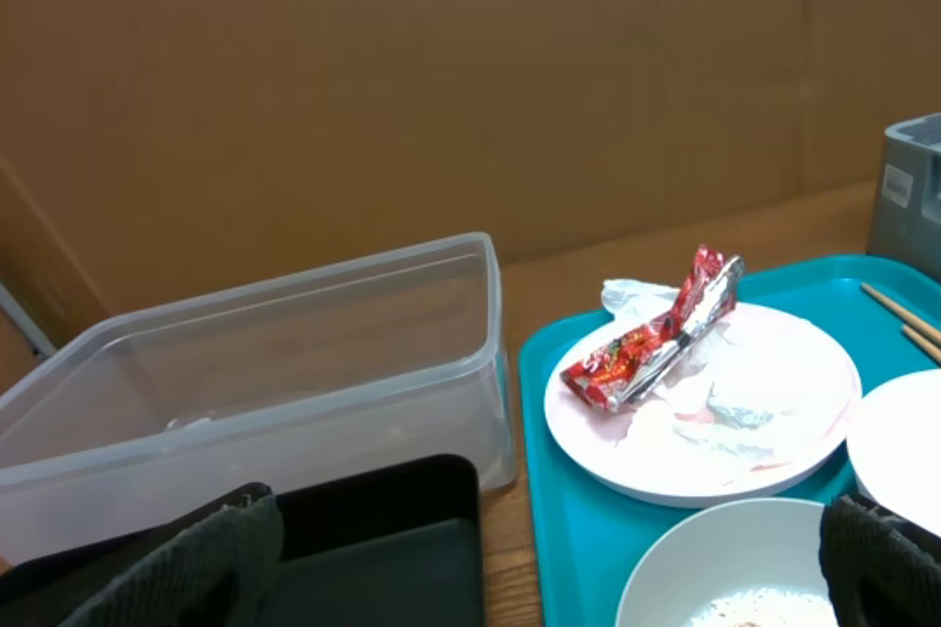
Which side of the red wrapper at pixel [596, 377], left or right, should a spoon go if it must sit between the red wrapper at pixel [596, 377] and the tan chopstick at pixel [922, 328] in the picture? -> right
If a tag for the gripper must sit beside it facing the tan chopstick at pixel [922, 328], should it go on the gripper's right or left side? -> right
